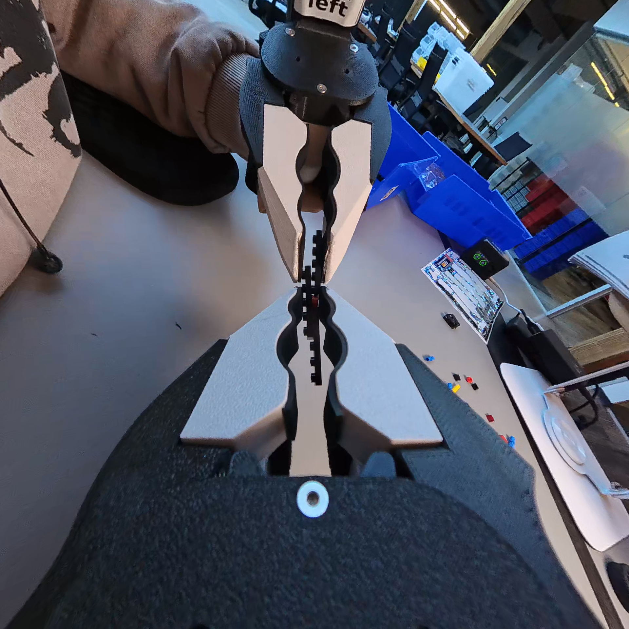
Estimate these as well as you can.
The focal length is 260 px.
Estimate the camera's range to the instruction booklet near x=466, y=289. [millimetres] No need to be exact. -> 499 mm
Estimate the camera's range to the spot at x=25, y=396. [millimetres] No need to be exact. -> 130 mm
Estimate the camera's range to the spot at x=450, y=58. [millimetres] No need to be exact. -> 3593 mm
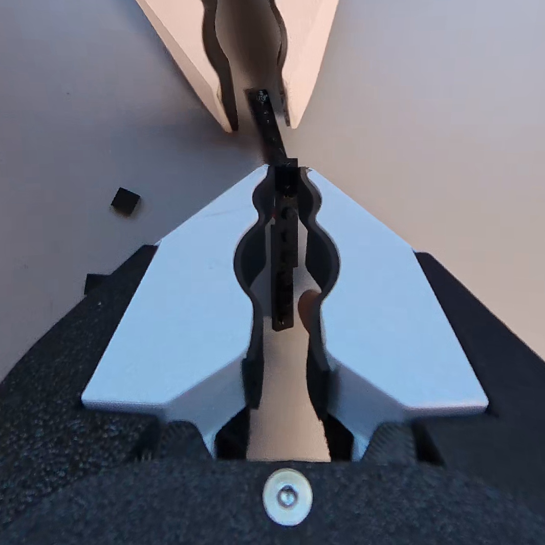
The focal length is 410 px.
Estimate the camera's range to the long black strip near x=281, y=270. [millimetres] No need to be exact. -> 155 mm
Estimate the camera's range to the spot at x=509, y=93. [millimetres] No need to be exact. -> 167 mm
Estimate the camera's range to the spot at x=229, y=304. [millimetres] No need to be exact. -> 83 mm
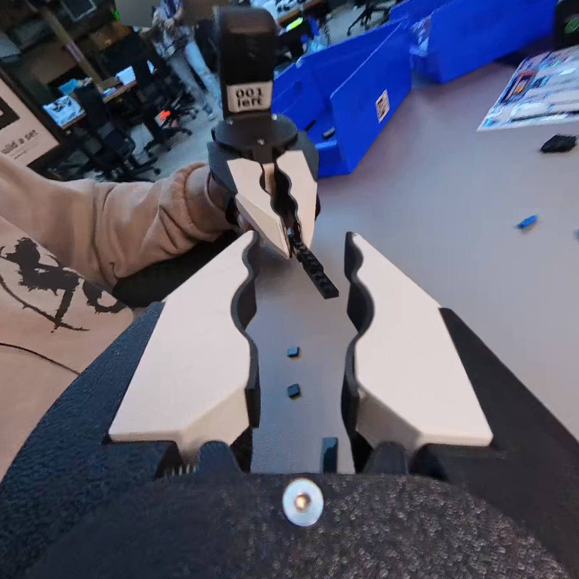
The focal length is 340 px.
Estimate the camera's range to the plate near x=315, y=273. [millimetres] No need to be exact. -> 190 mm
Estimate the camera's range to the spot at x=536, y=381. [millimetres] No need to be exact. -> 184 mm
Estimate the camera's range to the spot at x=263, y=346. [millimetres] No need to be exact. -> 295 mm
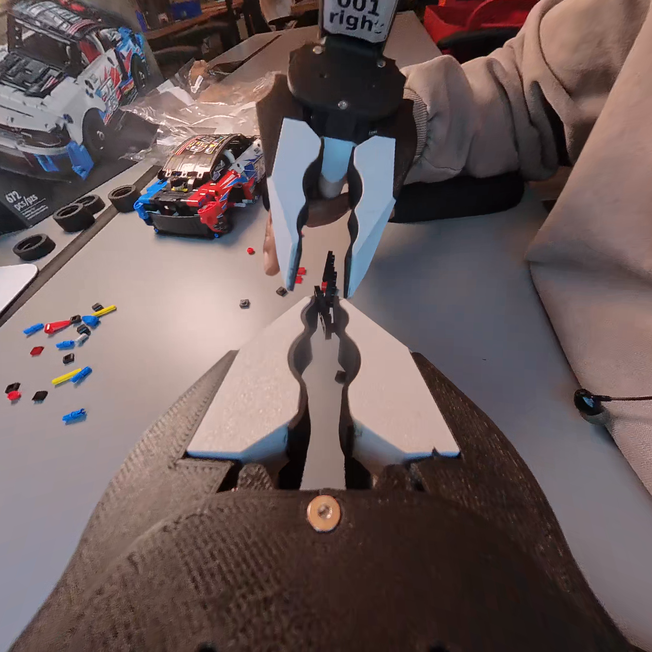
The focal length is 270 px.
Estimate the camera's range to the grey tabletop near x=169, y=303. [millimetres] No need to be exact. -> 285 mm
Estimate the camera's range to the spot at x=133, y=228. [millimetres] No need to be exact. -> 388 mm
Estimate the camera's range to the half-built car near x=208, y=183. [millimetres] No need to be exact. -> 340 mm
